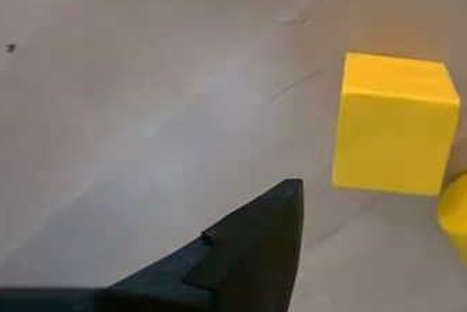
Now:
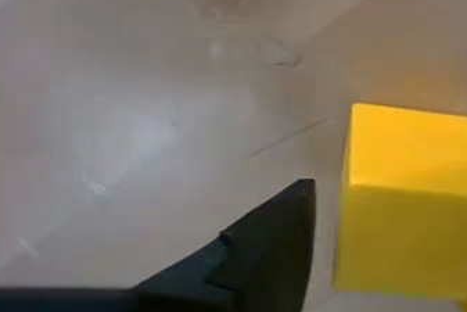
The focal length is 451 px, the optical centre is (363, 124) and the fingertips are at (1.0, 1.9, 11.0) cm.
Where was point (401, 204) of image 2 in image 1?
[381, 105]
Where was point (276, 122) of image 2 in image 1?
[289, 69]
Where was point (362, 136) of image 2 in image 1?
[354, 67]
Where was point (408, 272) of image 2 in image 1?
[390, 167]
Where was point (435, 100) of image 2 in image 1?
[411, 48]
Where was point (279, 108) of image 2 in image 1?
[291, 58]
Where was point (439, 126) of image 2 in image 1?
[413, 66]
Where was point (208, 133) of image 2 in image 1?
[237, 80]
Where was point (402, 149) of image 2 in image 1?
[383, 74]
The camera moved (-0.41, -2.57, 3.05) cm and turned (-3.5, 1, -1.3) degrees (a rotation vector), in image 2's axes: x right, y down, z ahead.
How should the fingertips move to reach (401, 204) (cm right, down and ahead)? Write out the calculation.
Match in image 1: (381, 105)
Lens distortion: small
With the camera's turn undone = (381, 105) rotated by (3.5, -1, 1.3) degrees = (374, 78)
Disparity in y = 78 − 204 = -126 px
Pixels from centre = 78 − 124 = -46 px
Depth = (focal length × move down − pixels from centre × move ahead) / disparity = (451 × (-2.57) − (-46) × 3.05) / (-126) = (-1159.07 − (-140.3)) / (-126) = -1018.77 / (-126) = 8.1 cm
Right of the camera = (x − centre x) × depth / focal length = (401 − 363) × 8.1 / 451 = 0.7 cm
Down from the camera = (y − centre y) × depth / focal length = (204 − 124) × 8.1 / 451 = 1.4 cm
From the fingertips = (right, down, depth) − fingertips = (0.7, 1.4, 8.1) − (1.0, 1.9, 11.0) = (-0.3, -0.5, -2.9) cm
If I closed now, would that point be between the fingertips? maybe
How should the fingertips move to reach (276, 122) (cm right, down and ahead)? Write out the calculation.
Match in image 1: (289, 69)
Lens distortion: small
With the camera's turn undone = (289, 69) rotated by (3.5, -1, 1.3) degrees = (282, 39)
Disparity in y = 39 − 122 = -83 px
Pixels from centre = 39 − 124 = -85 px
Depth = (focal length × move down − pixels from centre × move ahead) / disparity = (451 × (-2.57) − (-85) × 3.05) / (-83) = (-1159.07 − (-259.25)) / (-83) = -899.82 / (-83) = 10.8 cm
Right of the camera = (x − centre x) × depth / focal length = (276 − 363) × 10.8 / 451 = -2.1 cm
Down from the camera = (y − centre y) × depth / focal length = (122 − 124) × 10.8 / 451 = 0.0 cm
From the fingertips = (right, down, depth) − fingertips = (-2.1, 0.0, 10.8) − (1.0, 1.9, 11.0) = (-3.1, -1.9, -0.2) cm
If I closed now, would that point be between the fingertips? no
